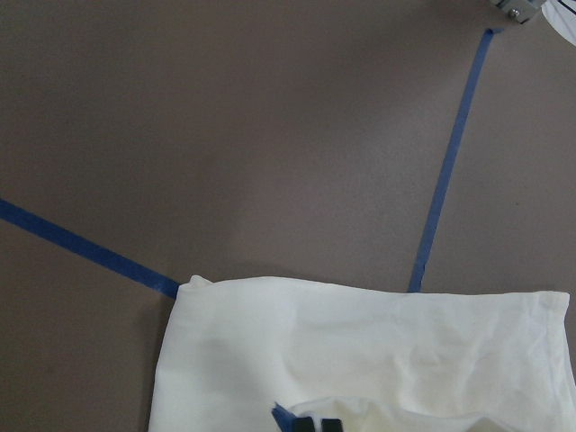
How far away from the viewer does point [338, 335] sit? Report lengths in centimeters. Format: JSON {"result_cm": 26.9}
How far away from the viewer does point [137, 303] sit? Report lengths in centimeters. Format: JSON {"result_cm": 25.1}
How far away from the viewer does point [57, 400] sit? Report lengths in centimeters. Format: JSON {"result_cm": 22.7}
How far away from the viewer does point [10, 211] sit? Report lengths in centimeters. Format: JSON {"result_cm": 24.3}
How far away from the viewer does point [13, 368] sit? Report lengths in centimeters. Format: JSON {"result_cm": 22.5}
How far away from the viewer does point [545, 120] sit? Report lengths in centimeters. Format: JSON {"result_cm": 39.9}
